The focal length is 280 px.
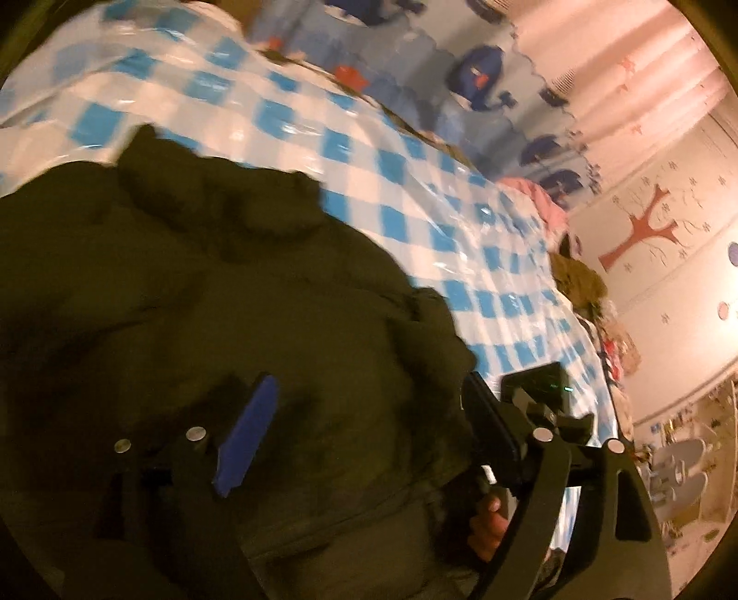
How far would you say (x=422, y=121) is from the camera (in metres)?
0.67

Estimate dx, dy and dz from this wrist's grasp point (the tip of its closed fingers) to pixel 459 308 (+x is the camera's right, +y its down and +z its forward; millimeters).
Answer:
(151, -20, 314)

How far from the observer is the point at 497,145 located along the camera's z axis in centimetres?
81.7

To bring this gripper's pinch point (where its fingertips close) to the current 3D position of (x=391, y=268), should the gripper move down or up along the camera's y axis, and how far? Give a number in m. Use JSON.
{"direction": "up", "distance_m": 0.072}

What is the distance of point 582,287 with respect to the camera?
108.1 cm

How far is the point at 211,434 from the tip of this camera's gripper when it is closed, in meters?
0.08

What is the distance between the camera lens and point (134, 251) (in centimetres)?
16.0

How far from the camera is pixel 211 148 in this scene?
255 mm

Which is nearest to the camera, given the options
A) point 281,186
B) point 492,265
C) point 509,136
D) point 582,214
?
point 281,186

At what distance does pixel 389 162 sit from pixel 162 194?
0.37 meters

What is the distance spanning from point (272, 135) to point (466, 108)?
0.61m

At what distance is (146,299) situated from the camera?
0.16 meters

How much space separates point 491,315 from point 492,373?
12.4 cm

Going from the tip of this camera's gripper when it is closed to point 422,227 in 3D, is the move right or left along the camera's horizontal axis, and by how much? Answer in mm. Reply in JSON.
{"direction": "right", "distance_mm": 96}

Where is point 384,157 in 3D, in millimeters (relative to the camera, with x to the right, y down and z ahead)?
(32, -245, 448)

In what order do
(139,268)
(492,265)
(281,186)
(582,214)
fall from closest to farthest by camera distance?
1. (139,268)
2. (281,186)
3. (492,265)
4. (582,214)

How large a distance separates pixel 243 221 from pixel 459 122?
754 millimetres

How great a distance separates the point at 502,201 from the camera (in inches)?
27.03

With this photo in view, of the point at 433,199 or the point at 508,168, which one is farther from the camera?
the point at 508,168

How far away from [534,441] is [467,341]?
1.211 feet

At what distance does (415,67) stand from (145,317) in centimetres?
83.3

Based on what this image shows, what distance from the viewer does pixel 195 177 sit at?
0.20 metres

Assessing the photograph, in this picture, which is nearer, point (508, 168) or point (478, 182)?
point (478, 182)

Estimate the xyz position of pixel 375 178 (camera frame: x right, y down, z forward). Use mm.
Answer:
(14, -195, 433)

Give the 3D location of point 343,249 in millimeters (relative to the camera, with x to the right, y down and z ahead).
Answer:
(-25, -55, 309)

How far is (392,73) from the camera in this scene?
1.926 feet

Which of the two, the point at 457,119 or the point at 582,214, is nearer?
the point at 457,119
